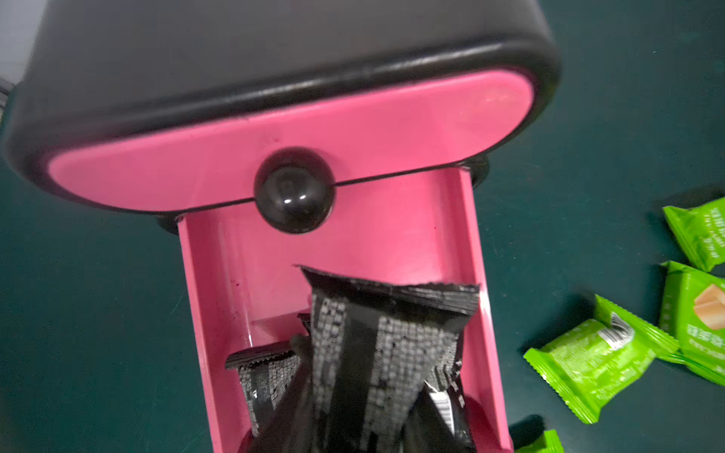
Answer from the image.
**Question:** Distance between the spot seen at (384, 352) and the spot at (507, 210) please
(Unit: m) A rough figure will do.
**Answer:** 0.22 m

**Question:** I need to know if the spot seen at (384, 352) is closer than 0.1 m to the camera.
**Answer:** yes

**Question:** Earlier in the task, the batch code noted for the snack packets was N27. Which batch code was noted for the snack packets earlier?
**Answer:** The batch code noted was N27.

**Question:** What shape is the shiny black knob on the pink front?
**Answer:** The knob is round, like a ball.

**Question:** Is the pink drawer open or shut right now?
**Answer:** Open

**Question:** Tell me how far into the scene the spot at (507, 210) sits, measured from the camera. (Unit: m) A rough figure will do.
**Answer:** 0.24 m

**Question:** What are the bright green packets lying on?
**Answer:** A dark green surface

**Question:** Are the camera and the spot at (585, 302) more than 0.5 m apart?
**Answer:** no

